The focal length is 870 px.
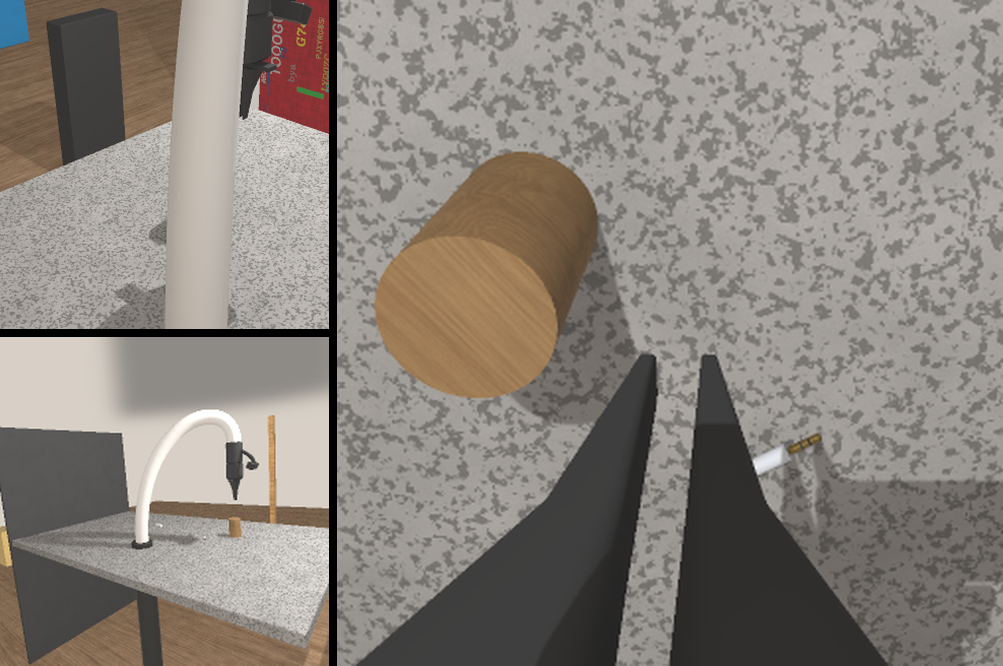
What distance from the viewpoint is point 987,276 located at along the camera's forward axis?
0.304 meters

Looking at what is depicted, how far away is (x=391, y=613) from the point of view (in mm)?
397

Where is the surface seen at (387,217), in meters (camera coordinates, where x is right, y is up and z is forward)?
(-0.098, 0.040, 0.310)

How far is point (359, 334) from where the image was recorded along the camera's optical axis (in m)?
0.332

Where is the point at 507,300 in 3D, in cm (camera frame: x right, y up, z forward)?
(-4.3, 0.9, 23.4)

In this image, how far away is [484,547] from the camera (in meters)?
0.376

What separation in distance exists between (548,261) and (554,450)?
0.129 meters

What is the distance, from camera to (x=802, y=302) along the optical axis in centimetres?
31.4

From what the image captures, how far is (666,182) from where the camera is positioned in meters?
0.297

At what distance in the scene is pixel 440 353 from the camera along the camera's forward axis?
243mm

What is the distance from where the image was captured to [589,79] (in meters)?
0.283

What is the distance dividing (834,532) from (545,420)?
0.128 metres

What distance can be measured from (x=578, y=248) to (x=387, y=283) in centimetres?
5.9

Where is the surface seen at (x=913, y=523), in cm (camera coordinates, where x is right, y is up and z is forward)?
(10.0, -7.9, 35.7)

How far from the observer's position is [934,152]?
0.285 m

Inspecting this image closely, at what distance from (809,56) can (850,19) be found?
0.055ft
